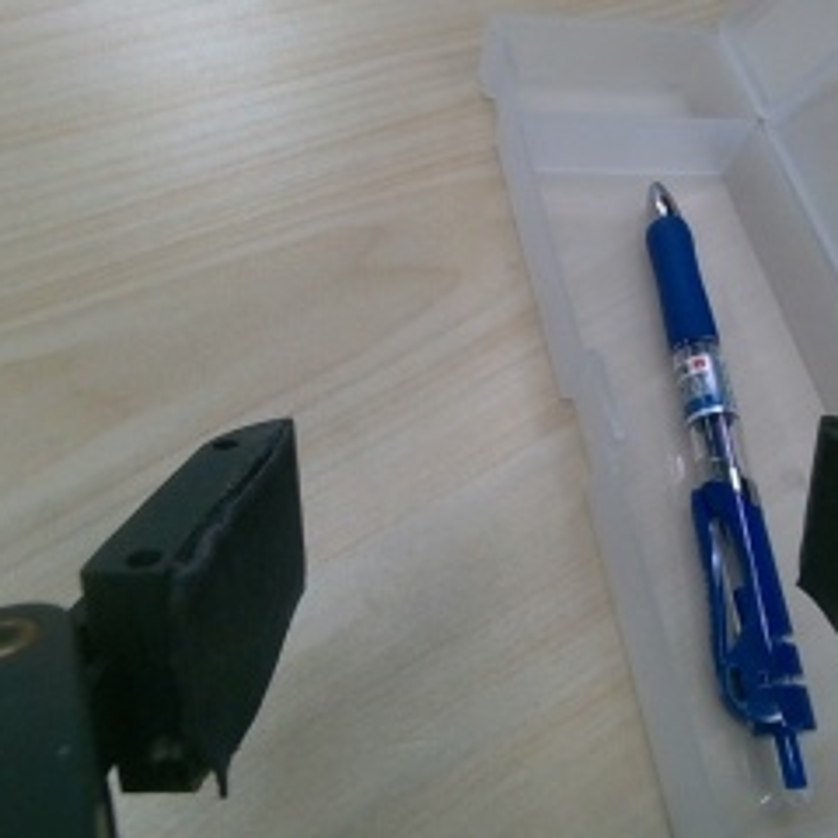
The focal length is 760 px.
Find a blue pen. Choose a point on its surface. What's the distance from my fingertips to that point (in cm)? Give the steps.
Where the fingertips would meet: pixel (546, 469), depth ≈ 11.4 cm
Blue pen: pixel (755, 658), depth ≈ 14.1 cm
Ahead = object depth - fingertip depth = 14.1 - 11.4 = 2.7 cm
Right of the fingertips ≈ 4.2 cm
Down from the fingertips ≈ 3.7 cm
Straight-line distance = sqrt(ahead^2 + right^2 + down^2) = sqrt(2.7^2 + 4.2^2 + 3.7^2) = 6.2 cm
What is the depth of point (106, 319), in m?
0.16
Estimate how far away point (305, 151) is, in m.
0.20
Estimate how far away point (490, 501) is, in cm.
16.0
